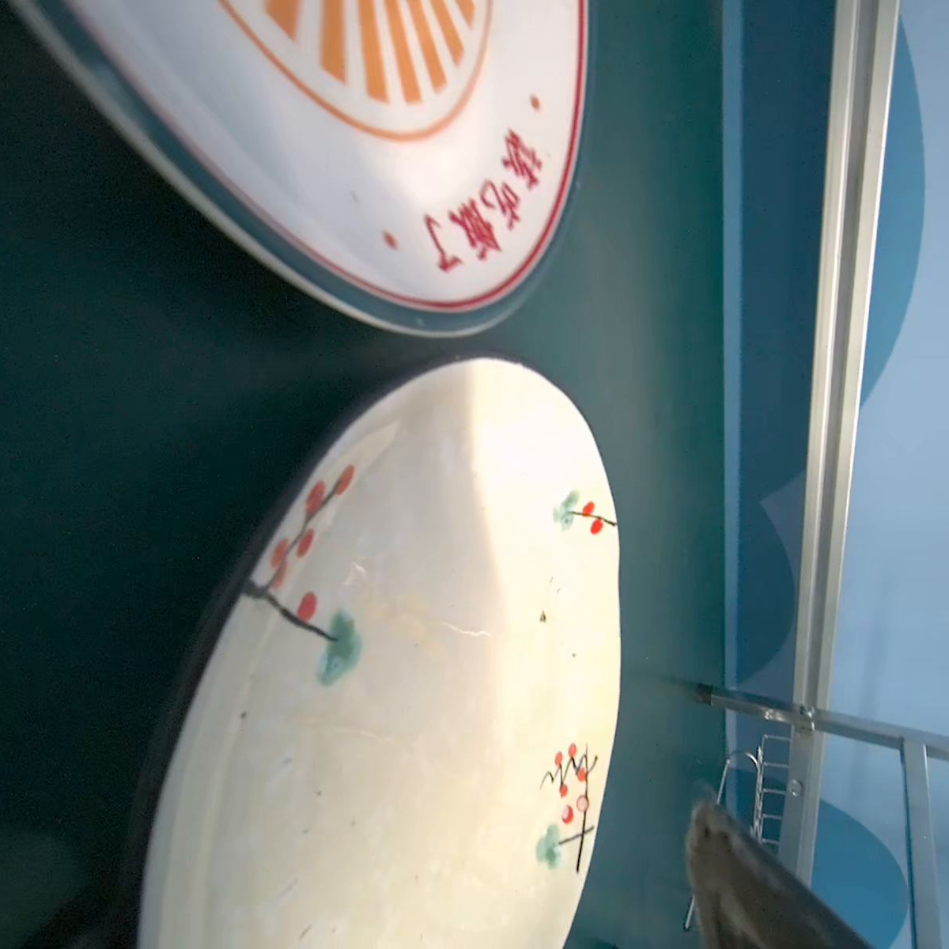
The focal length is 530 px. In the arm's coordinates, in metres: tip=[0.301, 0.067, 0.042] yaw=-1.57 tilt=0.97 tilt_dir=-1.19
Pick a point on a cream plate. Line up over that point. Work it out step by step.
Cream plate: pixel (380, 805)
Going straight down, the gripper lands at: (318, 750)
Error right in the image ≈ 0.018 m
Error up in the image ≈ -0.023 m
Image right, in the arm's axes = (cos(yaw), sin(yaw)) = (cos(-1.57), sin(-1.57)) = (0.001, -1.000)
Image up, in the arm's axes = (-sin(yaw), cos(yaw)) = (1.000, 0.001)
Move = error right × image right + error up × image up = 0.018 × (0.001, -1.000) + (-0.023) × (1.000, 0.001) = (-0.023, -0.018) m
New position = tip + move = (0.301, 0.067) + (-0.023, -0.018) = (0.278, 0.049) m
Distance to move = √((-0.023)² + (-0.018)²) = 0.029 m
Already lined up (within 0.02 m)? 0.029 ≥ 0.02, so no
